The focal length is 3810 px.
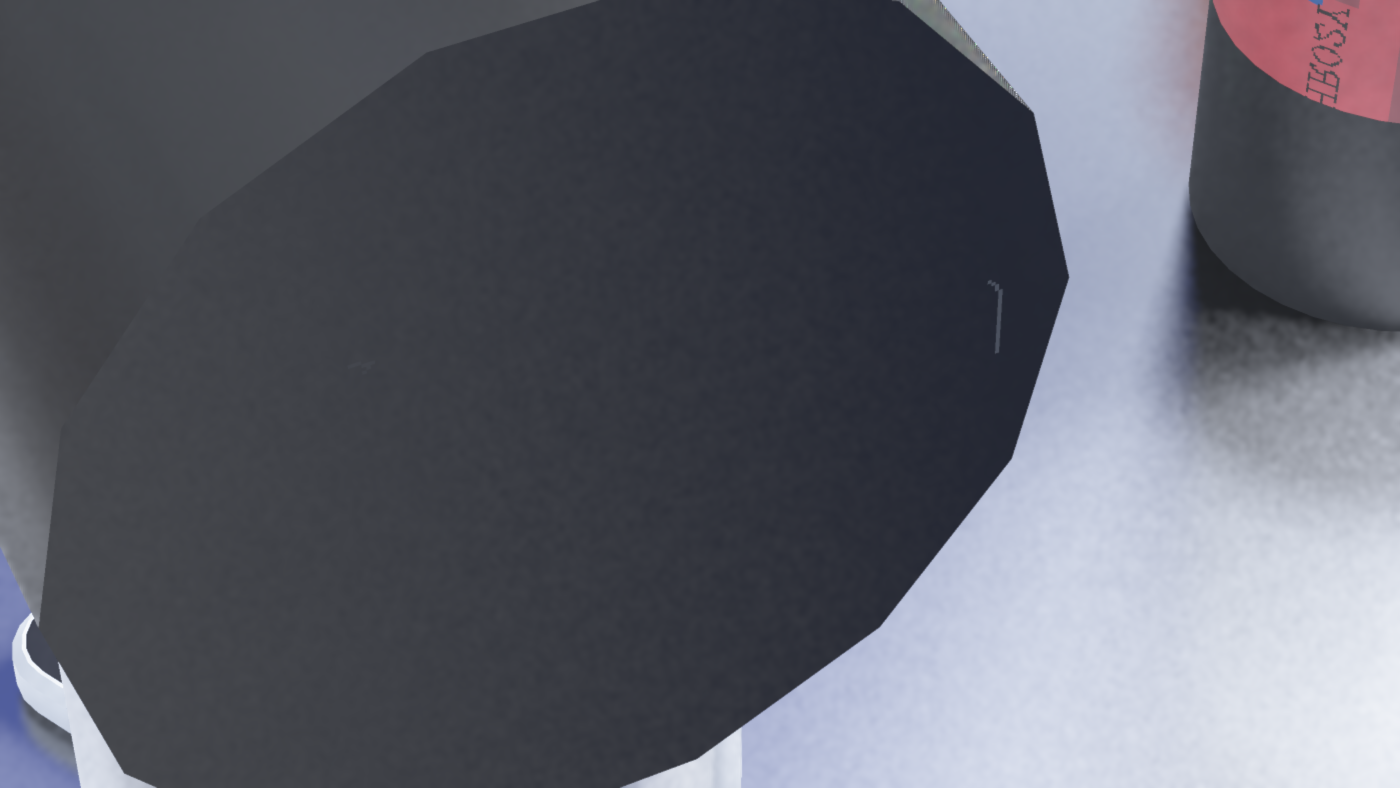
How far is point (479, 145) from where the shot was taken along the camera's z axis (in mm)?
258

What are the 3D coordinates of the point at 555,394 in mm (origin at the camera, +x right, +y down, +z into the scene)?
(-11, 0, 277)

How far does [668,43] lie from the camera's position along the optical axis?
260 millimetres

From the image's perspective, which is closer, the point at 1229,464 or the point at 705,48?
the point at 705,48

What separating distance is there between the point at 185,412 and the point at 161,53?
2.5 centimetres

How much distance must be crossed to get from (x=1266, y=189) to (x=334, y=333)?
1.044 ft

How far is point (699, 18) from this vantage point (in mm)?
260

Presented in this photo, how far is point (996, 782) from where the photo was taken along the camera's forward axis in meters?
0.506

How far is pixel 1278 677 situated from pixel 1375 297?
0.239ft

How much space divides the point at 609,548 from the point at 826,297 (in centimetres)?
2.6

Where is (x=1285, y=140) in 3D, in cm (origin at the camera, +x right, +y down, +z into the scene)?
(8.5, -3.7, 55.3)

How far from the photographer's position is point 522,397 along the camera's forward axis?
276 millimetres

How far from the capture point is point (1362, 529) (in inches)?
21.22

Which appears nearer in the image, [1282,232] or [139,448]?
[139,448]

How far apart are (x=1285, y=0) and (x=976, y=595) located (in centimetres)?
9.5

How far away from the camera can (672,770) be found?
1.123ft

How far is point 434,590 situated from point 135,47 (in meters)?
0.049

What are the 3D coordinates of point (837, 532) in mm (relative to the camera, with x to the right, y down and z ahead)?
(11, 11, 302)

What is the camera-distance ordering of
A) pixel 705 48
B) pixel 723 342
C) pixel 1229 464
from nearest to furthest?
1. pixel 705 48
2. pixel 723 342
3. pixel 1229 464

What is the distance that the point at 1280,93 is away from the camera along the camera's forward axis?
1.800 feet

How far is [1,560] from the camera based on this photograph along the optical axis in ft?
1.757

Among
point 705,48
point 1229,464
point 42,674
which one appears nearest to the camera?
point 705,48

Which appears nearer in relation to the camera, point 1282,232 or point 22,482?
point 22,482
